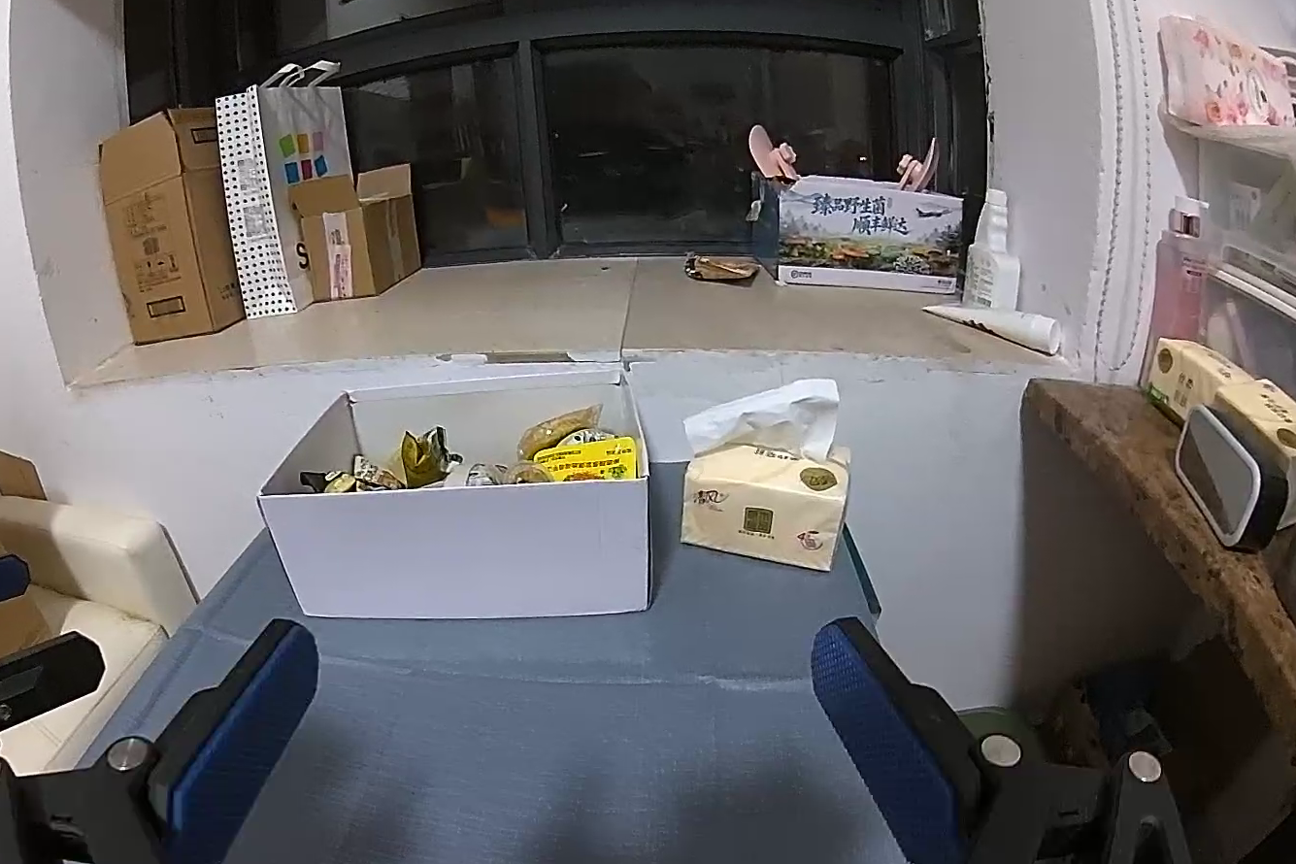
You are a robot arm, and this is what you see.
Question: In terms of actual size, which is smaller: the white box at 534,550 or the tissue box at 755,502? Return JSON.
Answer: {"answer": "tissue box"}

Question: What horizontal direction, left or right, takes the white box at 534,550 to the tissue box at 755,502 in this picture? Return JSON.
Answer: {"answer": "right"}

Question: Hey, the place where the yellow pack at 610,458 is: how would the tissue box at 755,502 have to move to get there, in the camera's left/right, up/down and forward/back? (Unit: meters) Positive means right and up and forward. Return JSON.
Answer: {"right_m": -0.12, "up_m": 0.03, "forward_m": 0.02}

